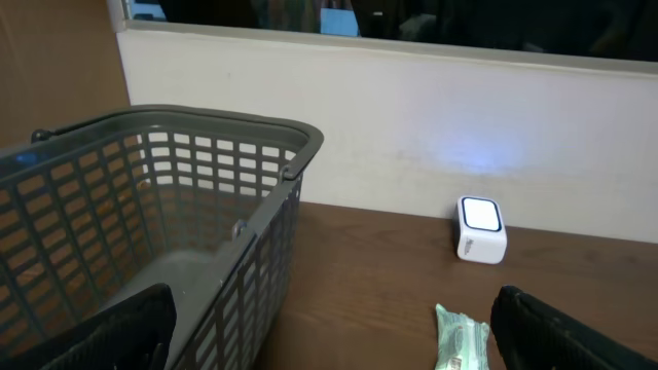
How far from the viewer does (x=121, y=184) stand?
474 mm

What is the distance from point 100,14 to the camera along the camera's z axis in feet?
2.154

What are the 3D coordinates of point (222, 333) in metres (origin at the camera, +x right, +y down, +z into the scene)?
(-0.083, 0.113, 0.253)

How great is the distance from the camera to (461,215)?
0.670 metres

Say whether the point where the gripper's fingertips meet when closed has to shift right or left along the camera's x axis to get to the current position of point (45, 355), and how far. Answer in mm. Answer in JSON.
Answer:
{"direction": "left", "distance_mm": 49}

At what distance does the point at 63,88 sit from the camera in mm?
595

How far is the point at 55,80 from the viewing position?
1.893ft

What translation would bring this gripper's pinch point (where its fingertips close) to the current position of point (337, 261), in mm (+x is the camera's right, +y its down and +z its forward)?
(13, 110, 536)

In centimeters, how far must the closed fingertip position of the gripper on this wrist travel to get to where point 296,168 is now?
24.1

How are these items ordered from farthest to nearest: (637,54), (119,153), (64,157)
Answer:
(637,54) → (119,153) → (64,157)

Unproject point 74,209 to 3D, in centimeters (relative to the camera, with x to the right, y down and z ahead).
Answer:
(-31.6, 2.9, 40.6)

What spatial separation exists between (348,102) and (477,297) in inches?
17.61

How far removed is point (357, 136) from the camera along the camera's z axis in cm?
73.3

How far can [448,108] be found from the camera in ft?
2.233

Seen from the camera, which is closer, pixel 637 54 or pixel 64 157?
pixel 64 157

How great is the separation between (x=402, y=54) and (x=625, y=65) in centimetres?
42.3

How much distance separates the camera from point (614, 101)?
63.3cm

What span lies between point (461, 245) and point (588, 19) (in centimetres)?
48.7

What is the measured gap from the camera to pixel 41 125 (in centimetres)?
56.3

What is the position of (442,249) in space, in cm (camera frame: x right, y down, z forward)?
(22.9, 13.1, 68.6)

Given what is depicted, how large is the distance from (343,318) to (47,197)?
41.4 cm

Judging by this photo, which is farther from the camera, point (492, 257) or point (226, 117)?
point (492, 257)

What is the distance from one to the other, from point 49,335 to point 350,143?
58.1 centimetres

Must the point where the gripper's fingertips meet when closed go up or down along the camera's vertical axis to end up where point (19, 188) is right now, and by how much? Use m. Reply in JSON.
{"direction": "up", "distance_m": 0.030}

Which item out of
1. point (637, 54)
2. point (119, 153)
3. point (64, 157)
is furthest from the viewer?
point (637, 54)

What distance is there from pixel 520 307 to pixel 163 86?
824 mm
